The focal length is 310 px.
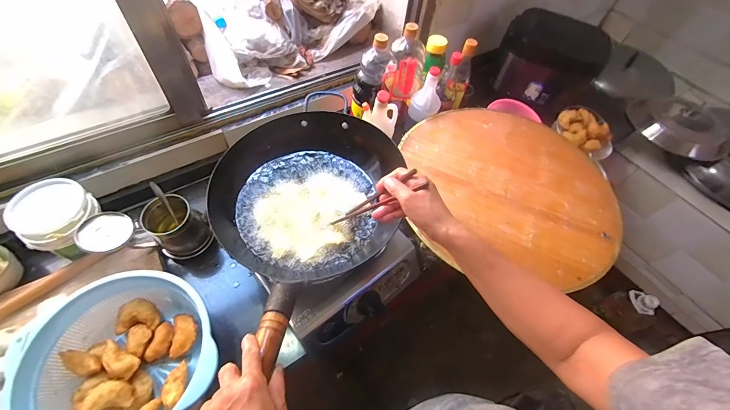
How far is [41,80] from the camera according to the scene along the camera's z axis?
768mm

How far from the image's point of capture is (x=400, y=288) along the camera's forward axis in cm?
67.5

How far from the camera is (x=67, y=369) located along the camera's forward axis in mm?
511

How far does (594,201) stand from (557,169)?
0.370ft

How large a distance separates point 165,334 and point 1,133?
725mm

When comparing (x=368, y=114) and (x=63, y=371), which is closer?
(x=63, y=371)

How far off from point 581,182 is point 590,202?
0.177 feet

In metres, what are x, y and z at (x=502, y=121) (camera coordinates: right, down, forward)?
(0.391, -0.239, 0.896)

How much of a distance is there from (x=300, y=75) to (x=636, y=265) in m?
1.496

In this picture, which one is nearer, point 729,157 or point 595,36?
point 595,36

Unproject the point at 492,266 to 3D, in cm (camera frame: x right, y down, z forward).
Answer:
(16.5, 8.0, 40.6)

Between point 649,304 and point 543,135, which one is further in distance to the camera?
point 649,304

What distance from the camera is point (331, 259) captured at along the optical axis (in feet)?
1.828

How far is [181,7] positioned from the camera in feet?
2.667

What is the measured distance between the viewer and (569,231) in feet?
2.320

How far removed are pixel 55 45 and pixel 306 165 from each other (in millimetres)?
678

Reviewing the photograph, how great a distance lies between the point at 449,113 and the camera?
892mm

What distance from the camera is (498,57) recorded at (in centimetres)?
99.0

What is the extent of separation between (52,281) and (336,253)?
0.579 metres

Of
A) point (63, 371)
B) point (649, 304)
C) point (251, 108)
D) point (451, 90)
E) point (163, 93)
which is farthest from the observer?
point (649, 304)

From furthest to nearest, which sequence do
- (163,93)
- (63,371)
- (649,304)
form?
(649,304) → (163,93) → (63,371)

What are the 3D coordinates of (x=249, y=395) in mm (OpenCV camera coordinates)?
(-113, 187, 310)

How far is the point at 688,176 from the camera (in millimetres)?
1078
